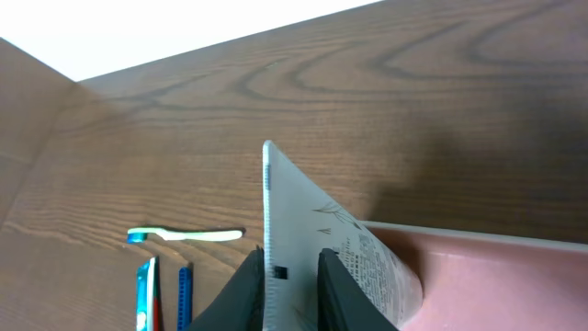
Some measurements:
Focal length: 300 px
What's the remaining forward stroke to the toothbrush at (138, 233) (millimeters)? 245 mm
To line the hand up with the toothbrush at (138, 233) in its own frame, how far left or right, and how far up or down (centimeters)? 20.4 cm left, 17.4 cm down
